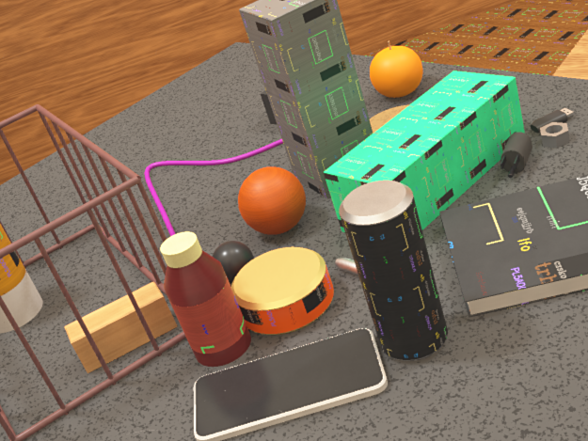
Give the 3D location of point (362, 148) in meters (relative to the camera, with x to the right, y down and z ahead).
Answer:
(0.064, -0.068, 0.813)

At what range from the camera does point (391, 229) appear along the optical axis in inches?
23.17

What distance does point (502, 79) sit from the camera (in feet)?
2.783

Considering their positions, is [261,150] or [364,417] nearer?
[364,417]

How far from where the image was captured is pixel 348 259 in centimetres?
76.8

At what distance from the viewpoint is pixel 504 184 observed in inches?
32.26

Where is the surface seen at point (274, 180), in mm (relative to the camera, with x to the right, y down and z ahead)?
(-19, -38, 825)

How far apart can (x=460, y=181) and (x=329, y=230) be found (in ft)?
0.436

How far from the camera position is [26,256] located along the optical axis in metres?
0.978

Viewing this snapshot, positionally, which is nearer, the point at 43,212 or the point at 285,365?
the point at 285,365

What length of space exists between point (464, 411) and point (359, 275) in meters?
0.119

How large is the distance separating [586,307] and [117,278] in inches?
18.12

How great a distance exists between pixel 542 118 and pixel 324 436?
17.25 inches

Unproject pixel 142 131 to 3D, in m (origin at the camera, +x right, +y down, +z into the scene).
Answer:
(-0.207, -0.122, 1.188)

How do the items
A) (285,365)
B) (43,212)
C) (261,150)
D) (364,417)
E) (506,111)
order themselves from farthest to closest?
1. (261,150)
2. (43,212)
3. (506,111)
4. (285,365)
5. (364,417)

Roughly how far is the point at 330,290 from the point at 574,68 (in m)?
1.256

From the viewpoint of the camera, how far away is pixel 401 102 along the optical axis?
103.0 centimetres

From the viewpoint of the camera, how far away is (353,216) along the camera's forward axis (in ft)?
1.948

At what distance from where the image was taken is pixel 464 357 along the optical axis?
642 mm

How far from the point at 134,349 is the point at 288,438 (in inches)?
8.01

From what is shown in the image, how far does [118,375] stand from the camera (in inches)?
28.90

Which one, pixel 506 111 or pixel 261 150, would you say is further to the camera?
pixel 261 150

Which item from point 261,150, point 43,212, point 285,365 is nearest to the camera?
point 285,365
